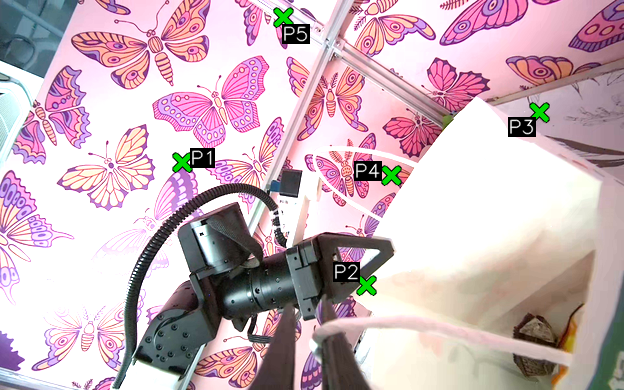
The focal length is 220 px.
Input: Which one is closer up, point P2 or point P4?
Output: Point P2.
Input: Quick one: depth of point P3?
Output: 15.6 inches.
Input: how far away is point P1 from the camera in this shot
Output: 21.7 inches.
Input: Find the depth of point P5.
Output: 21.7 inches.
